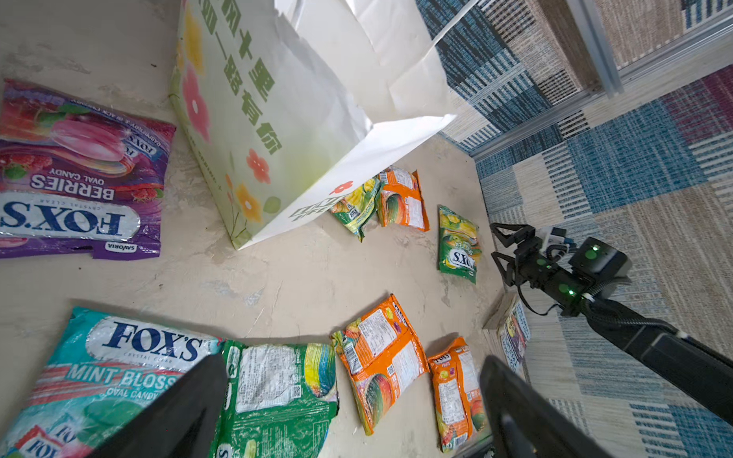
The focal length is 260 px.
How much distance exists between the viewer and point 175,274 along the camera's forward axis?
0.281m

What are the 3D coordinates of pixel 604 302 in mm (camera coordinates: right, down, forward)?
(387, 112, 461)

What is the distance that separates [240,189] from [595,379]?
2.908ft

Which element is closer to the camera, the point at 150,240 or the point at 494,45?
the point at 150,240

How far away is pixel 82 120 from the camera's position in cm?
23.5

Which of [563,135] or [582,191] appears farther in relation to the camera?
[563,135]

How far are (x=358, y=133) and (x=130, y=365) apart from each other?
0.874ft

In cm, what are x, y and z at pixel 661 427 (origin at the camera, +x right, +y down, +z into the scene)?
(61.0, 38.2, 60.3)

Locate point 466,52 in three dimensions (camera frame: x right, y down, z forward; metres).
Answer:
(0.234, -0.391, 0.622)

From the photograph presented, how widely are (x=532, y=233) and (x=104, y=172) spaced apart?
695mm

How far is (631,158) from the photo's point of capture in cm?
68.8

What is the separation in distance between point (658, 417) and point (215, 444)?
33.56 inches

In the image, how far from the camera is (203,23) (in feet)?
0.618

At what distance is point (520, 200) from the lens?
34.28 inches

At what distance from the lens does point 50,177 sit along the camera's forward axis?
211 millimetres

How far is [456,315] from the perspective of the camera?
2.019 feet

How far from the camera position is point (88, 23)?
0.284m

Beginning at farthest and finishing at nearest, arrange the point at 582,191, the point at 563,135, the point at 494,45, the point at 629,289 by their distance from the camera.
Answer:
the point at 563,135, the point at 582,191, the point at 629,289, the point at 494,45

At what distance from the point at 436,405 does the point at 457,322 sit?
0.586 ft

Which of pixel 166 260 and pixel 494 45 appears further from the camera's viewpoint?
pixel 494 45

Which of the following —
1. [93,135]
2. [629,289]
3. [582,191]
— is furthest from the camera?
[582,191]

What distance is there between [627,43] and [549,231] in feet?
1.475

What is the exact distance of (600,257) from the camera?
489 millimetres
